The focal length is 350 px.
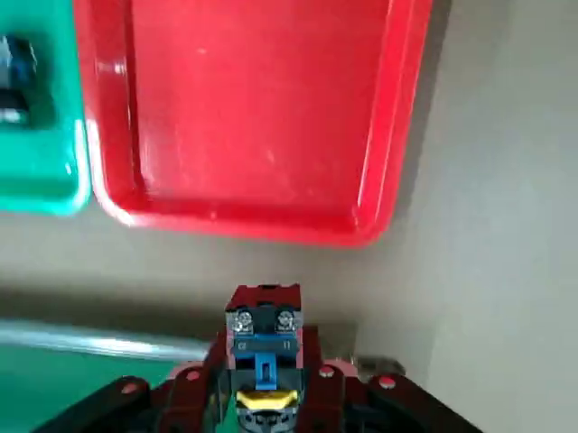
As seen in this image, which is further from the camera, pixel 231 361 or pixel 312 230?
pixel 312 230

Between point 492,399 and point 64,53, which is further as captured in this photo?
point 492,399

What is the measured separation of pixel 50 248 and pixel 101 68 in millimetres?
203

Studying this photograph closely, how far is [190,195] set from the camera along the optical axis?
0.334 meters

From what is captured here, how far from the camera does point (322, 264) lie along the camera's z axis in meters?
0.352

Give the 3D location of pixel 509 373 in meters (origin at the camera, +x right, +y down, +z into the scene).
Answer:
(0.241, 0.170, 0.381)

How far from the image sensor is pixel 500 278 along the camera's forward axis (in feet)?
1.133

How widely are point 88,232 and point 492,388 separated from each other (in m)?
0.469

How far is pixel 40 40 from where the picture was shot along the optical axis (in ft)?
0.975

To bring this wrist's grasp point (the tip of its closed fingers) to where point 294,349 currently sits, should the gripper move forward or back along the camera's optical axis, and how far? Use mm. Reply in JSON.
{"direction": "back", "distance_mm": 28}

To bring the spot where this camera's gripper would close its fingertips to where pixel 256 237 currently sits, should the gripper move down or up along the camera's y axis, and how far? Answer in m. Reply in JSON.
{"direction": "up", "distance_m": 0.037}

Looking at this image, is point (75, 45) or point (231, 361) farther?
point (75, 45)

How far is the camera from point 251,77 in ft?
0.973

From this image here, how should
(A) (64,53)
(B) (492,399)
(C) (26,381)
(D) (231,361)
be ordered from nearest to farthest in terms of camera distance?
(D) (231,361) < (A) (64,53) < (C) (26,381) < (B) (492,399)

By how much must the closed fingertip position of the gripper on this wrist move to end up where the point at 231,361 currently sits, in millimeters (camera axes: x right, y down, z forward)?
(-13, -2, -28)

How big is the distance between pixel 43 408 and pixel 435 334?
1.335 feet

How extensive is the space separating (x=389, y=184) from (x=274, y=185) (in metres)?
0.104

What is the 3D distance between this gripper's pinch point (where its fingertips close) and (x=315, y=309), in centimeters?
22.1

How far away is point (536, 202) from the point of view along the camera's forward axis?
1.046 feet

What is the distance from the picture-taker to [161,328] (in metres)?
0.389

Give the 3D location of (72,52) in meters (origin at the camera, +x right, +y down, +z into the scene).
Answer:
(-0.179, -0.137, 0.286)

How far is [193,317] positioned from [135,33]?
28.1cm

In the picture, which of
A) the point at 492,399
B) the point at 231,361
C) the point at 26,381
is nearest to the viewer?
the point at 231,361

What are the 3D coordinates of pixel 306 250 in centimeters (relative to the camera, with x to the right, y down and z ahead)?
(1.6, 3.2, 34.8)

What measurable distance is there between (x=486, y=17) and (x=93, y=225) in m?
0.400

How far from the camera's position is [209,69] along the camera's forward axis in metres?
0.297

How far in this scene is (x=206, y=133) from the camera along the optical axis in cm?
31.5
